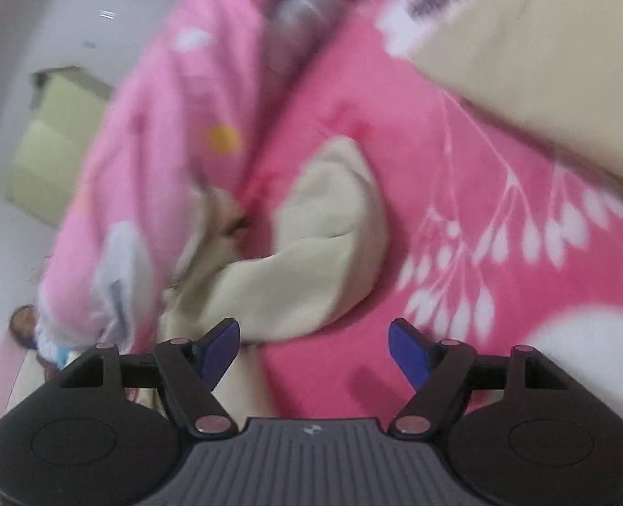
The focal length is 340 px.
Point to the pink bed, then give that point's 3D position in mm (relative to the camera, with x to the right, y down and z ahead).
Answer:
(466, 220), at (85, -18, 174)

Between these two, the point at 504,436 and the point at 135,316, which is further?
the point at 135,316

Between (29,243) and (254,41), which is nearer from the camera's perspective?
(254,41)

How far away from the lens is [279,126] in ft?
1.853

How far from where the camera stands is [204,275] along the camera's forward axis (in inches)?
12.56

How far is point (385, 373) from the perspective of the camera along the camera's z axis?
6.68 inches

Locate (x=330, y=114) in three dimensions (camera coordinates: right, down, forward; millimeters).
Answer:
(25, -183, 424)

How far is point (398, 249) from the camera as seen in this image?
0.688 ft

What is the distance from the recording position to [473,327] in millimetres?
141

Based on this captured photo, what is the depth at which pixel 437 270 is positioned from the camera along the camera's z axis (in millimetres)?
176

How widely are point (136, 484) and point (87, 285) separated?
0.606 m

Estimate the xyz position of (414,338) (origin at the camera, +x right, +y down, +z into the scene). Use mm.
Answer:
(35, 29, 110)

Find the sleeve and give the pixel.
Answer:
[329,238]

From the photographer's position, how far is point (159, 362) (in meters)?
0.081

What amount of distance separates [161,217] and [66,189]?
2.159m

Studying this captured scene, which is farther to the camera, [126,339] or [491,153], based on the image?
[126,339]

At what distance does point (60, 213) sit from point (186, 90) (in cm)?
225.5

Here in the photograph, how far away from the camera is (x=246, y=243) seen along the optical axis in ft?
1.377

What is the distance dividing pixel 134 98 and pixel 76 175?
1.909 meters
